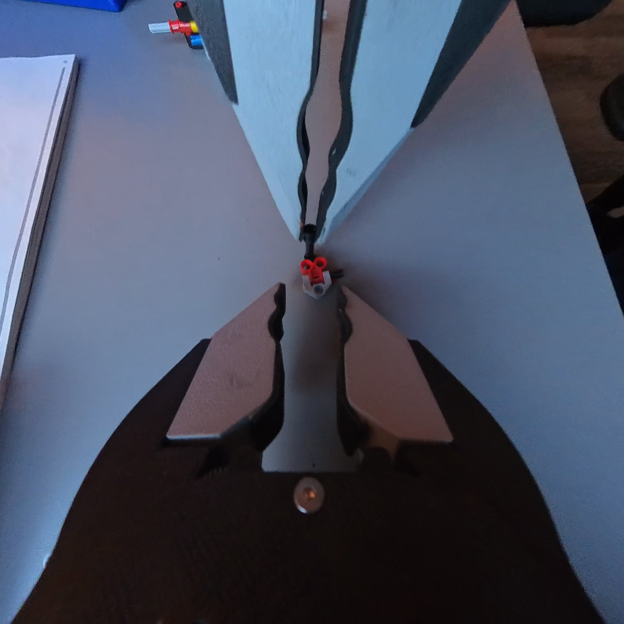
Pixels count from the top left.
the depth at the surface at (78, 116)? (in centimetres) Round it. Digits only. 20
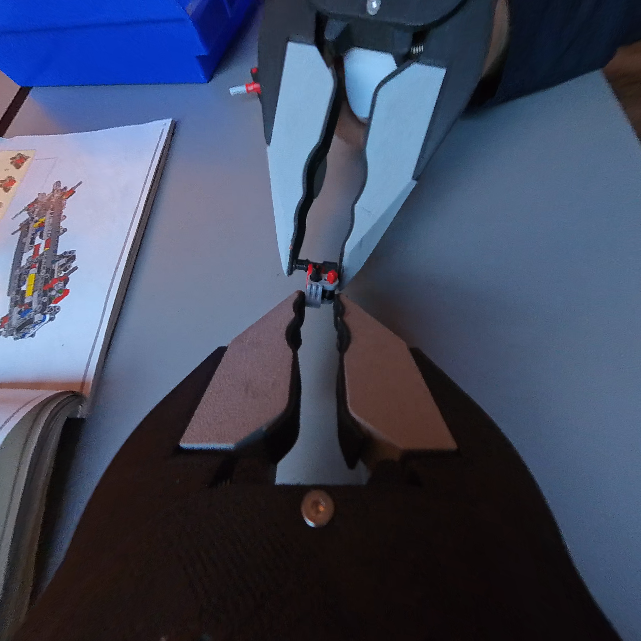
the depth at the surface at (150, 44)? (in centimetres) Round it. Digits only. 25
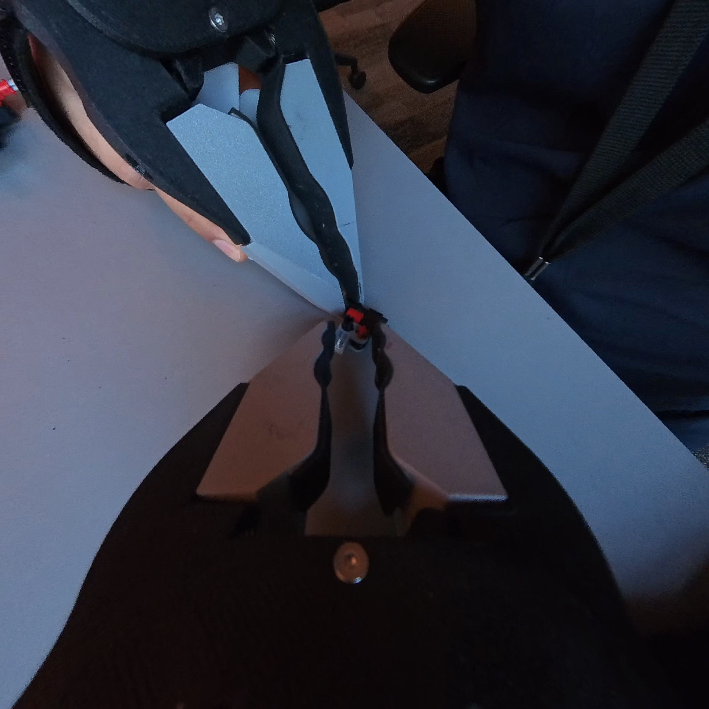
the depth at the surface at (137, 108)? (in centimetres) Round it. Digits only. 9
